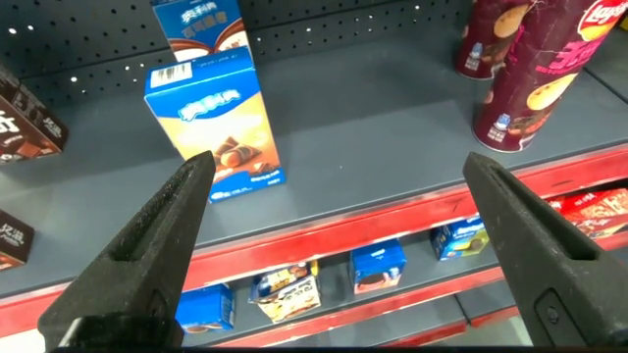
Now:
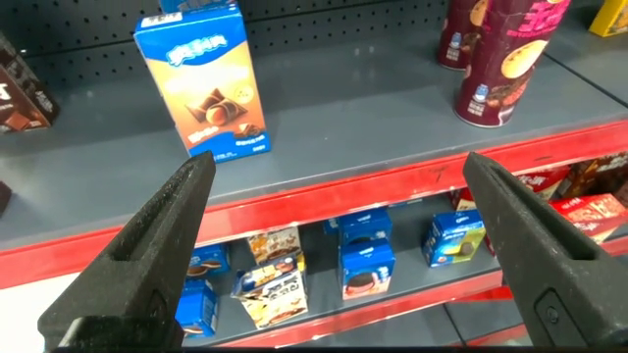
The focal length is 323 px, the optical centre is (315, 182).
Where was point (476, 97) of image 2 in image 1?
[497, 125]
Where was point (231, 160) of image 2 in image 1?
[245, 193]
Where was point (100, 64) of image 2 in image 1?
[104, 79]
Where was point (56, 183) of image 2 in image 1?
[75, 220]
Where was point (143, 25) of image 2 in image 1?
[153, 84]
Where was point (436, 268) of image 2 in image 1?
[445, 261]
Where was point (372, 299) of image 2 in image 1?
[383, 293]
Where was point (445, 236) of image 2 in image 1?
[456, 236]
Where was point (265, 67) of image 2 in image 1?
[272, 79]
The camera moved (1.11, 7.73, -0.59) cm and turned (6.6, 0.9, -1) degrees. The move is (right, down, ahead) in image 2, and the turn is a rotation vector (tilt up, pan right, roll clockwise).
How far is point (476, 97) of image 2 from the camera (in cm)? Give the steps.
Same point in image 1: (497, 125)
Lens distortion: small
Without the rotation = (497, 125) rotated by (-6.6, -0.9, 1) degrees = (489, 166)
Disparity in y = 166 − 97 = 69 px
Pixels from centre = 166 − 182 = -16 px
Depth = (focal length × move down − pixels from centre × move ahead) ÷ disparity = (323 × 7.73 − (-16) × (-0.59)) ÷ 69 = (2496.79 − 9.44) ÷ 69 = 2487.35 ÷ 69 = 36.0 cm
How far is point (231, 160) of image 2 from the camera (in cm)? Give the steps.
Same point in image 1: (245, 193)
Lens distortion: small
Without the rotation = (245, 193) rotated by (-6.6, -0.9, 1) degrees = (238, 229)
Disparity in y = 229 − 160 = 69 px
Pixels from centre = 229 − 182 = 47 px
Depth = (focal length × move down − pixels from centre × move ahead) ÷ disparity = (323 × 7.73 − 47 × (-0.59)) ÷ 69 = (2496.79 − (-27.73)) ÷ 69 = 2524.52 ÷ 69 = 36.6 cm
